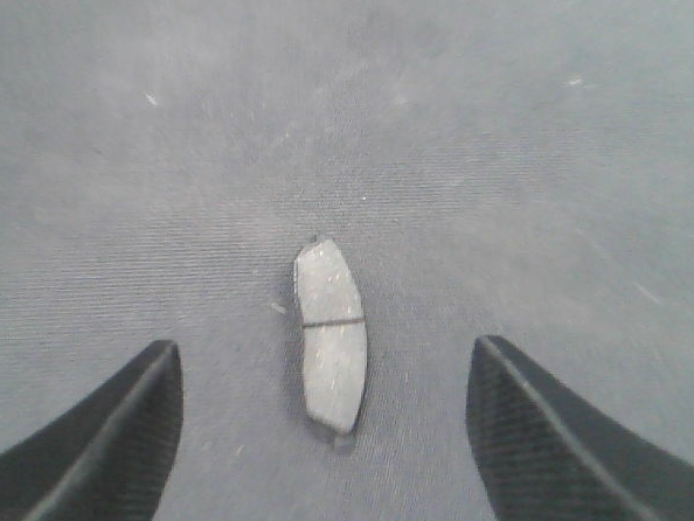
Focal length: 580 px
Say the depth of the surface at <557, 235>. around 34.9 cm
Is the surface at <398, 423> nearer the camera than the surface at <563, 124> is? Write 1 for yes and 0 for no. 1
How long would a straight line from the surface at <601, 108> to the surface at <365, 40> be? around 16.4 cm
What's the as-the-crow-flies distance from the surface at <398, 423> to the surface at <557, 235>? around 14.7 cm
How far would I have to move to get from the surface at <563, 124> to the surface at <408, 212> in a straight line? around 12.5 cm
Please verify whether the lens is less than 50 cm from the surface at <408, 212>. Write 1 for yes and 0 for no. 1
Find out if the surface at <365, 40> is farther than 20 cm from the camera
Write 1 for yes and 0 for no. 1
